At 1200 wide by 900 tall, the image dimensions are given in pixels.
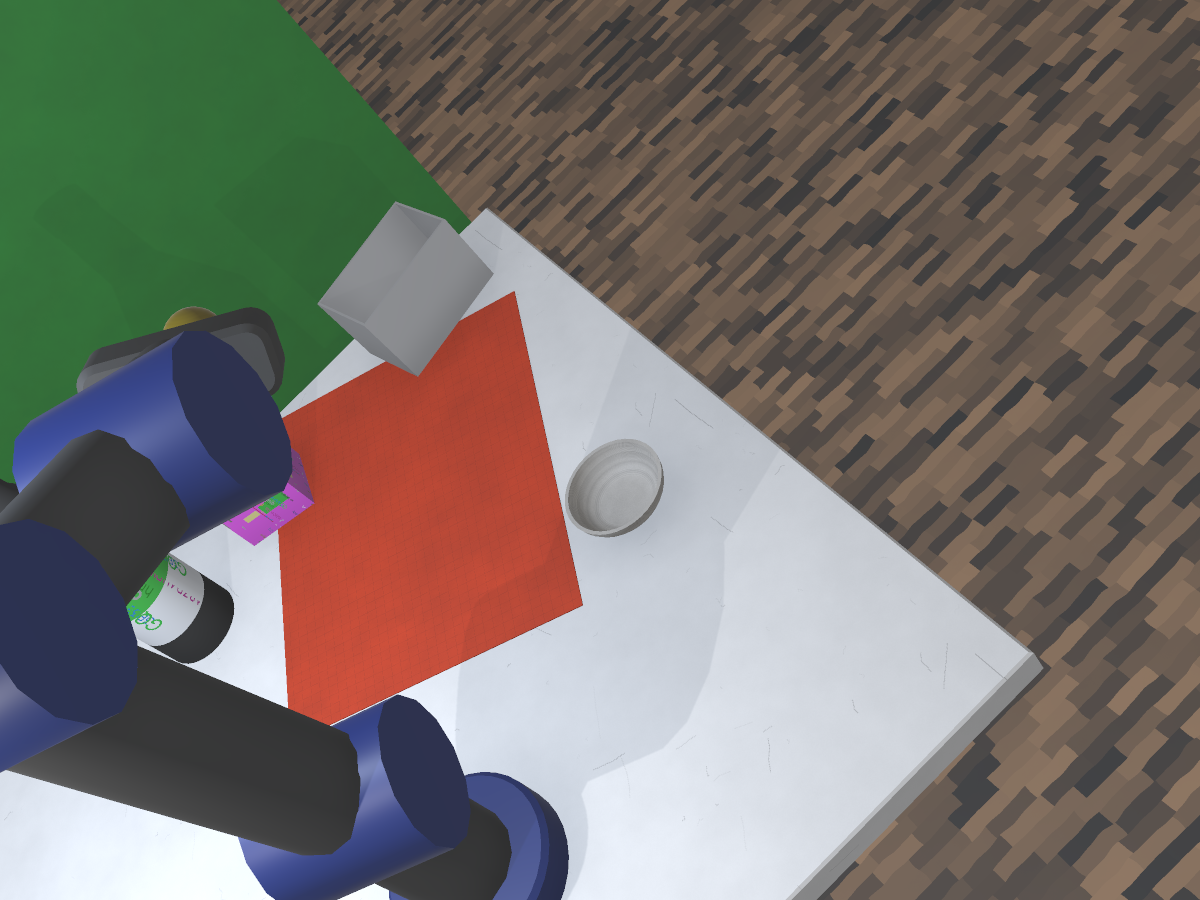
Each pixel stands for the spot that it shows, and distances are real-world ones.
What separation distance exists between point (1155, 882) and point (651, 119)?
141.4 centimetres

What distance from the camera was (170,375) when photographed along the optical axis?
736mm

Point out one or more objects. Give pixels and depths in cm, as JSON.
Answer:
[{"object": "bin", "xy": [415, 294], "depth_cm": 129.4}]

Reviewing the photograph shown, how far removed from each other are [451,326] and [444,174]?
49.51 inches

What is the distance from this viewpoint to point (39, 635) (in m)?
0.629

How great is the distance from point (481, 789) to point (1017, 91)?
1383 millimetres

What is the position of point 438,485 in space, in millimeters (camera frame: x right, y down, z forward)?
(-139, 31, 1243)

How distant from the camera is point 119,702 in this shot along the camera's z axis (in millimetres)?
657

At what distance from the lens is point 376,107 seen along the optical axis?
274.4cm

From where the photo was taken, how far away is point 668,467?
3.709 ft

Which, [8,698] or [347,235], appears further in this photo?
[347,235]

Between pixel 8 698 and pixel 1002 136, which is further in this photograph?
pixel 1002 136

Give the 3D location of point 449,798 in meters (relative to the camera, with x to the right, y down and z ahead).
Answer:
(-0.094, 0.217, 0.898)

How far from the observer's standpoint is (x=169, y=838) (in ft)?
3.892

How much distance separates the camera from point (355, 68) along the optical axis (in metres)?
2.852

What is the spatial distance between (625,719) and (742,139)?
136.6 cm

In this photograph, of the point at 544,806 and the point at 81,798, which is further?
the point at 81,798

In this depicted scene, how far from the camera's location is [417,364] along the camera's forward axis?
4.339 ft
